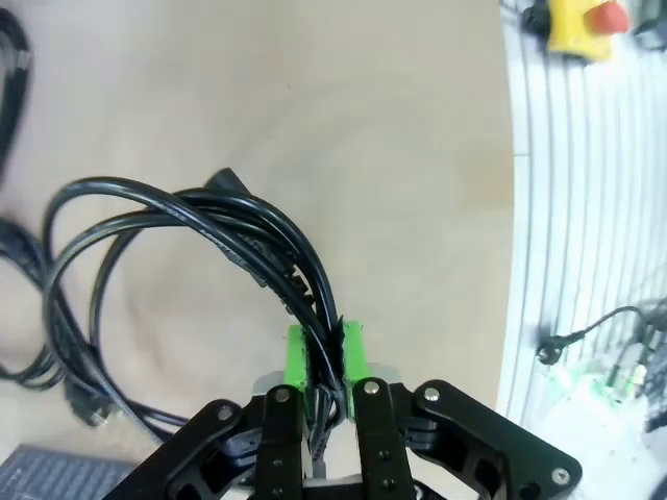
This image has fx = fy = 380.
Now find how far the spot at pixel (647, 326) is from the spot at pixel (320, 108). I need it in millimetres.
Around 580 millimetres.

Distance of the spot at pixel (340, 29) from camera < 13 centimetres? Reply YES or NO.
NO

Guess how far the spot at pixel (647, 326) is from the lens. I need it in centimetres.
About 43.8 centimetres.

